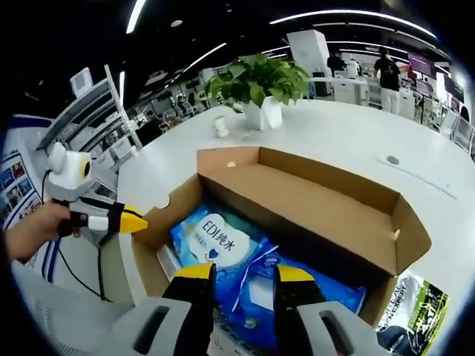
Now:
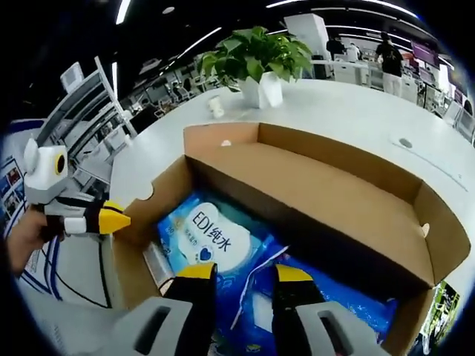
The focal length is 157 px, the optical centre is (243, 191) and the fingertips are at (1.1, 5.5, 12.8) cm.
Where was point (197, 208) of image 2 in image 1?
[206, 218]
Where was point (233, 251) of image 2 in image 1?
[236, 251]
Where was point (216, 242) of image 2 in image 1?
[222, 244]
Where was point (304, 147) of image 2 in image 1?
[298, 169]
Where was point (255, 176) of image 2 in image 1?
[255, 193]
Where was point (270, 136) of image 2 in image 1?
[269, 158]
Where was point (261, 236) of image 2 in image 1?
[258, 239]
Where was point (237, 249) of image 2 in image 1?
[239, 249]
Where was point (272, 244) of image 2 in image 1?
[266, 244]
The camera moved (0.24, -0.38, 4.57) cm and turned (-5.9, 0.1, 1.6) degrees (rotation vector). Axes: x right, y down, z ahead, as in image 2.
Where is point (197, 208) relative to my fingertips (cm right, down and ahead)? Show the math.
Match in image 1: (206, 218)
Lens distortion: small
Without the rotation = (206, 218) rotated by (5.9, -0.1, -1.6) degrees = (207, 203)
Parallax in x = 207 - 197 = 10 px
Pixels from centre = 207 - 243 = -36 px
Depth = (focal length * move right - pixels from centre * move ahead) / parallax = (157 * 0.24 - (-36) * 4.57) / 10 = (37.68 - (-164.52)) / 10 = 202.2 / 10 = 20.2 cm
Right of the camera ~ -6.2 cm
Down from the camera ~ 2.3 cm
Offset = (right, down, depth) - fingertips = (-6.2, 2.3, 20.2) - (1.1, 5.5, 12.8) = (-7.3, -3.2, 7.4) cm
Between the fingers? no
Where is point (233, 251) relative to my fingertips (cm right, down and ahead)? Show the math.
Match in image 1: (236, 251)
Lens distortion: small
Without the rotation = (236, 251) rotated by (5.9, -0.1, -1.6) degrees = (237, 233)
Parallax in y = 233 - 251 = -18 px
Pixels from centre = 233 - 191 = 42 px
Depth = (focal length * move down - pixels from centre * move ahead) / parallax = (157 * (-0.38) - 42 * 4.57) / (-18) = (-59.66 - 191.94) / (-18) = -251.6 / (-18) = 14.0 cm
Right of the camera ~ -1.0 cm
Down from the camera ~ 5.7 cm
Offset = (right, down, depth) - fingertips = (-1.0, 5.7, 14.0) - (1.1, 5.5, 12.8) = (-2.1, 0.2, 1.2) cm
Between the fingers? maybe
